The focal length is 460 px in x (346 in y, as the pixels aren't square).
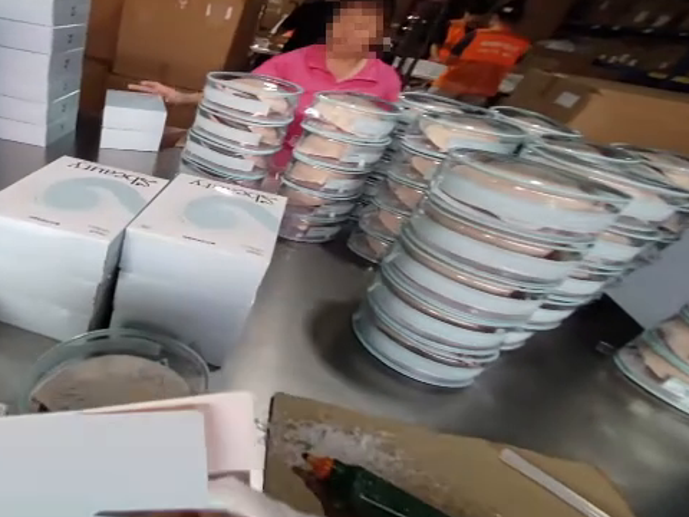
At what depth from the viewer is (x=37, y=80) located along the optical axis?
71.7cm

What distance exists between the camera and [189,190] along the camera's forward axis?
483 millimetres

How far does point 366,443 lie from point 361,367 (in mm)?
170

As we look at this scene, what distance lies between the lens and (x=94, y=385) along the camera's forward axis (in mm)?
390

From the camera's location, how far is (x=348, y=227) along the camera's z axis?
853 mm

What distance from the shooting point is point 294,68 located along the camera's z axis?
1.261 metres

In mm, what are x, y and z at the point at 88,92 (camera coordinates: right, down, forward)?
(-1213, -1057, 1858)

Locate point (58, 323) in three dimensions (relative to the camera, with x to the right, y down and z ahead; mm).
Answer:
(-293, 97, 440)

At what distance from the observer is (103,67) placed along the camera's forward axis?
1.841 m

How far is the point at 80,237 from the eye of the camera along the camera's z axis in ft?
1.171

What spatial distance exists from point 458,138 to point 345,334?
39.0 cm

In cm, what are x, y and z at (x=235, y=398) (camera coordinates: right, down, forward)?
(-4.4, 7.2, 19.2)

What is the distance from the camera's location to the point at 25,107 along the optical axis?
768 millimetres

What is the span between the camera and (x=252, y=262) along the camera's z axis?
41.6cm
